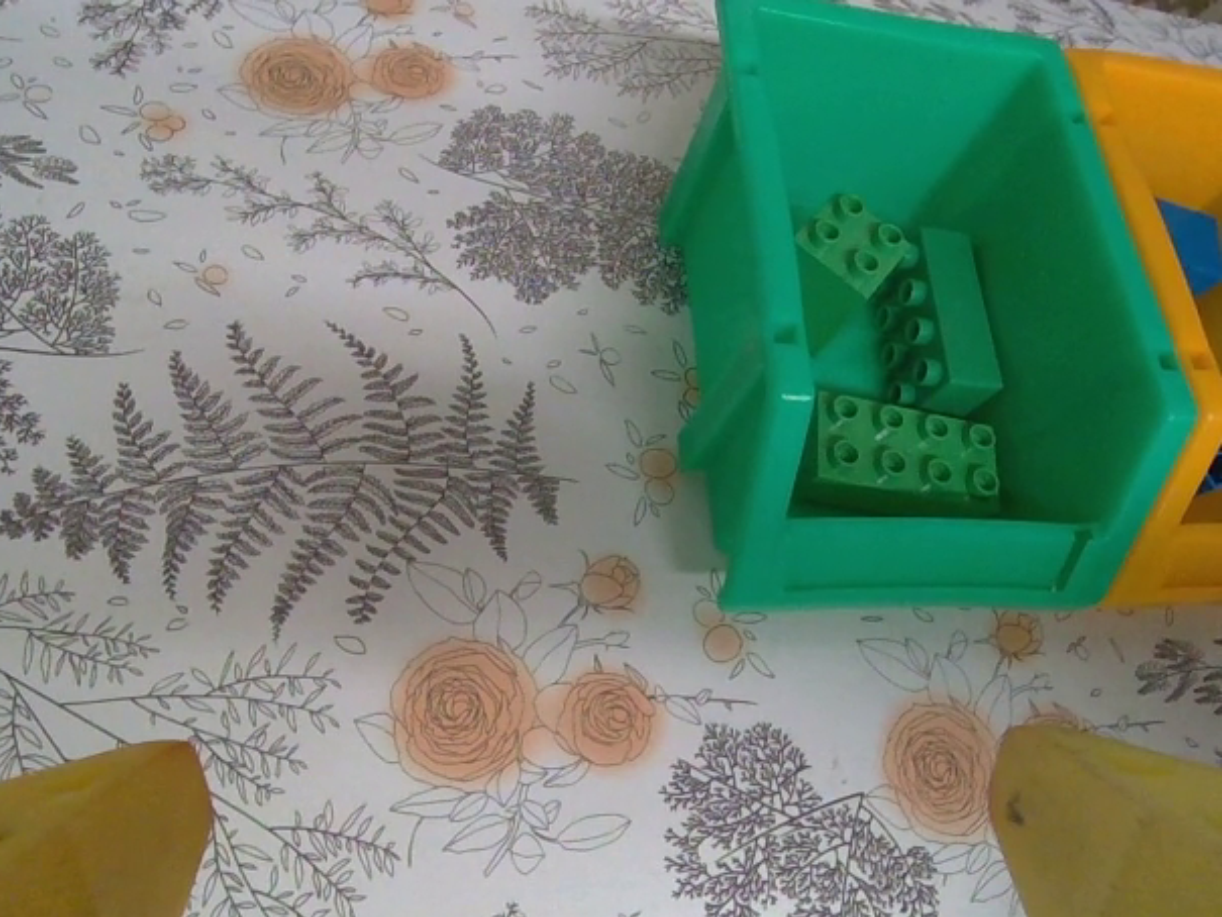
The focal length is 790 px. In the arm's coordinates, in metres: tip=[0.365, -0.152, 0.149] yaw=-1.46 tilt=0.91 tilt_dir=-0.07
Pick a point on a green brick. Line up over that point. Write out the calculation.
Green brick: at (936, 338)
Where the gripper would land: (487, 816)
Gap right in the image ≈ 0.140 m
Gap up in the image ≈ 0.146 m
Image right, in the arm's axes = (cos(yaw), sin(yaw)) = (cos(-1.46), sin(-1.46)) = (0.111, -0.994)
Image up, in the arm's axes = (-sin(yaw), cos(yaw)) = (0.994, 0.111)
Move = gap right × image right + gap up × image up = 0.140 × (0.111, -0.994) + 0.146 × (0.994, 0.111) = (0.161, -0.123) m
Target = tip + move = (0.365, -0.152) + (0.161, -0.123) = (0.526, -0.275) m
Length of the move = √(0.161² + (-0.123)²) = 0.203 m
Lined up to begin with (within 0.02 m)? 0.203 ≥ 0.02, so no
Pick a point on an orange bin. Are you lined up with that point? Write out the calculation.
Orange bin: at (1156, 110)
Where the gripper would land: (487, 816)
Gap right in the image ≈ 0.217 m
Gap up in the image ≈ 0.225 m
Image right, in the arm's axes = (cos(yaw), sin(yaw)) = (cos(-1.46), sin(-1.46)) = (0.111, -0.994)
Image up, in the arm's axes = (-sin(yaw), cos(yaw)) = (0.994, 0.111)
Move = gap right × image right + gap up × image up = 0.217 × (0.111, -0.994) + 0.225 × (0.994, 0.111) = (0.248, -0.191) m
Target = tip + move = (0.365, -0.152) + (0.248, -0.191) = (0.613, -0.343) m
Length of the move = √(0.248² + (-0.191)²) = 0.313 m
Lined up (within 0.02 m)? 0.313 ≥ 0.02, so no
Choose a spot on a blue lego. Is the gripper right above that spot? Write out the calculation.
Blue lego: at (1192, 231)
Where the gripper would land: (487, 816)
Gap right in the image ≈ 0.261 m
Gap up in the image ≈ 0.207 m
Image right, in the arm's axes = (cos(yaw), sin(yaw)) = (cos(-1.46), sin(-1.46)) = (0.111, -0.994)
Image up, in the arm's axes = (-sin(yaw), cos(yaw)) = (0.994, 0.111)
Move = gap right × image right + gap up × image up = 0.261 × (0.111, -0.994) + 0.207 × (0.994, 0.111) = (0.235, -0.236) m
Target = tip + move = (0.365, -0.152) + (0.235, -0.236) = (0.600, -0.388) m
Length of the move = √(0.235² + (-0.236)²) = 0.333 m
Lined up (within 0.02 m)? 0.333 ≥ 0.02, so no
